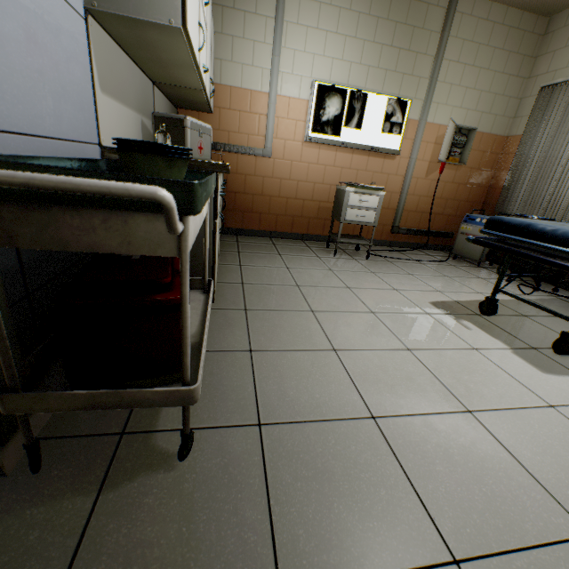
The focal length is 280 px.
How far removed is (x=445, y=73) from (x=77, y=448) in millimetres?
5381

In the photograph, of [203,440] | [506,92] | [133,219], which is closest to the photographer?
[133,219]

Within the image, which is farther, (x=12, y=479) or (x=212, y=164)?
(x=212, y=164)

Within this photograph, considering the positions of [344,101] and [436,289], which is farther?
[344,101]

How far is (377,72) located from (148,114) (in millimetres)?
3119

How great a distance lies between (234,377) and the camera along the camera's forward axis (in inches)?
54.3

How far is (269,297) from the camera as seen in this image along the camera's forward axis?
2.29 meters

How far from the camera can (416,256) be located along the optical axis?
169 inches

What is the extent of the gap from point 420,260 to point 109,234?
13.4 ft

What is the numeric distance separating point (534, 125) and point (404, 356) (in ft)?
14.3

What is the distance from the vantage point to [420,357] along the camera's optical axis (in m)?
1.73

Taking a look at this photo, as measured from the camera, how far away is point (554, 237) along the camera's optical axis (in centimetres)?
175

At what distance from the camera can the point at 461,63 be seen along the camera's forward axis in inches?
153

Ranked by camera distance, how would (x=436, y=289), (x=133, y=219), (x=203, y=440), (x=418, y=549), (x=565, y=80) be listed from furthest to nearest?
(x=565, y=80) → (x=436, y=289) → (x=203, y=440) → (x=418, y=549) → (x=133, y=219)

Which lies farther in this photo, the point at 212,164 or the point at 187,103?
the point at 187,103

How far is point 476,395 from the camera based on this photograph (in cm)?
147

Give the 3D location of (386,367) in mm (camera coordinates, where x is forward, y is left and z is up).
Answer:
(1599, -572, -467)

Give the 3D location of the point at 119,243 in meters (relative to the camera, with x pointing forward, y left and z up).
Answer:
(0.69, 0.40, 0.10)

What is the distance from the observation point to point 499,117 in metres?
4.26

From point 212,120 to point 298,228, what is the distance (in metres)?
1.81

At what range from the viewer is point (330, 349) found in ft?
5.57

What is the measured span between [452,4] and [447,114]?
1.20m

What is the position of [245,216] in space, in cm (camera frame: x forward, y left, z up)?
(415, 56, 99)
